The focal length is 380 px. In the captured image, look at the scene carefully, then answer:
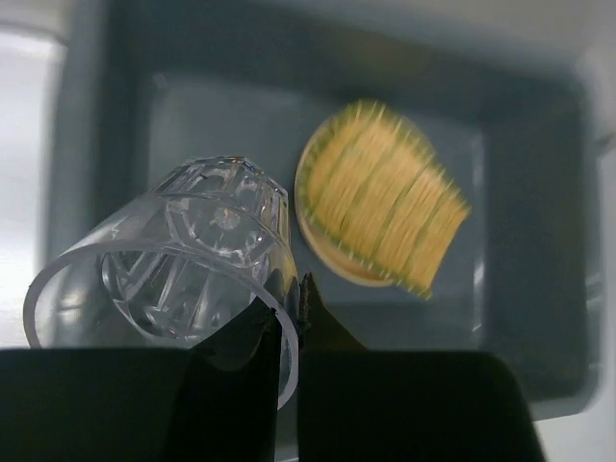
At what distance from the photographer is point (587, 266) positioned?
40.6 cm

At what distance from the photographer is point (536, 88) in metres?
0.423

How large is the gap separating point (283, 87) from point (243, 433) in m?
0.408

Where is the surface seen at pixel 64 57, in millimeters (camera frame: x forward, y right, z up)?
(237, -155, 113)

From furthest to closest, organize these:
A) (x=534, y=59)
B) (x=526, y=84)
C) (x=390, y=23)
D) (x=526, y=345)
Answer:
(x=526, y=345)
(x=526, y=84)
(x=534, y=59)
(x=390, y=23)

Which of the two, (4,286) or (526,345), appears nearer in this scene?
(4,286)

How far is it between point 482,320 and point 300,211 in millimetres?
312

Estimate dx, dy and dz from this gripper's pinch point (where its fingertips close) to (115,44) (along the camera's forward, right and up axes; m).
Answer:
(0.132, -0.139, 0.160)

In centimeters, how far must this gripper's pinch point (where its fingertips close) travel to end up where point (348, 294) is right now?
31.6

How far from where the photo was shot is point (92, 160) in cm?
24.9

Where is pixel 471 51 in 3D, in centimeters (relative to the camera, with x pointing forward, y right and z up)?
(36.3, 15.8, 17.8)

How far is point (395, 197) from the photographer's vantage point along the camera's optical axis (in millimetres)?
457

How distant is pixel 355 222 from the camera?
433 mm

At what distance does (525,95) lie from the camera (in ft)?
1.440

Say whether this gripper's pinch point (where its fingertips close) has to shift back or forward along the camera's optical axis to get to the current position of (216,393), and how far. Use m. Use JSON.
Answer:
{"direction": "back", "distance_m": 0.106}

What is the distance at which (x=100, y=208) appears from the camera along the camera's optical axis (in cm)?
27.1

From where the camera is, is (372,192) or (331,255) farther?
(372,192)

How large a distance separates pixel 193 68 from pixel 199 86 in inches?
0.86

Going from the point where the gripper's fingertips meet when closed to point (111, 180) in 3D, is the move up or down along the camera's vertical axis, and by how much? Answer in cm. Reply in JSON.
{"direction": "up", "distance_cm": 6.0}

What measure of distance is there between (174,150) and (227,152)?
0.179 ft

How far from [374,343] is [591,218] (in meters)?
0.280

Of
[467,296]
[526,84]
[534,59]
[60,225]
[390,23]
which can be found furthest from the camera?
[467,296]

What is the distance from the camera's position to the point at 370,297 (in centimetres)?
46.6

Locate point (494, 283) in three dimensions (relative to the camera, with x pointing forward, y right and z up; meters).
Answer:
(0.509, 0.252, -0.066)

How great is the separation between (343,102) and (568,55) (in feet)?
0.814

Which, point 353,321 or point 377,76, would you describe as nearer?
point 377,76

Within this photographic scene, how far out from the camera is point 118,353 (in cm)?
3.4
